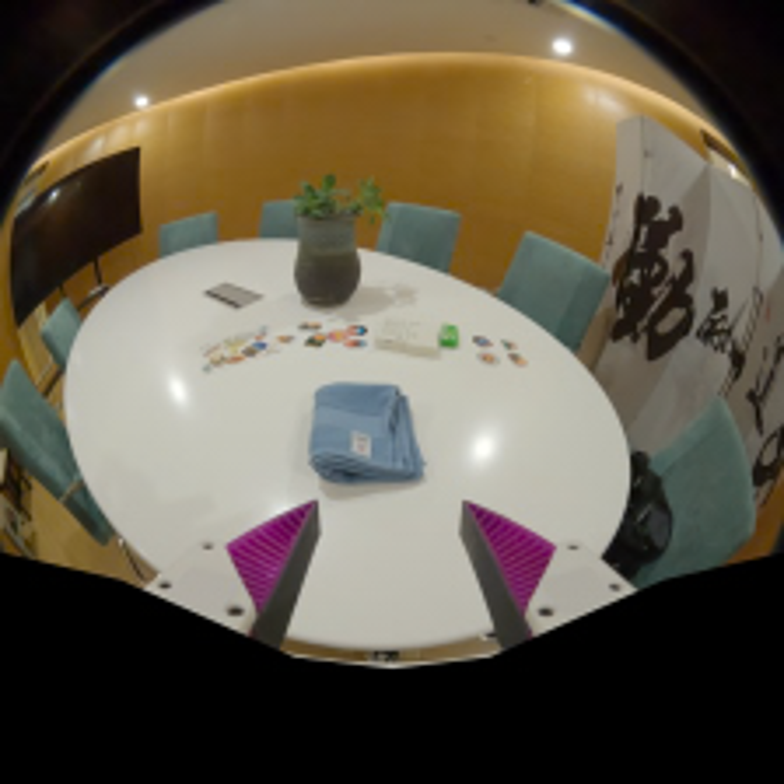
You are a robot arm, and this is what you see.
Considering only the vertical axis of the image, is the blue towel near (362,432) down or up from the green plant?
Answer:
down
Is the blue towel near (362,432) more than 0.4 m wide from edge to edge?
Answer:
no
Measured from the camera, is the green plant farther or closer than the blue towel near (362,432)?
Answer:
farther
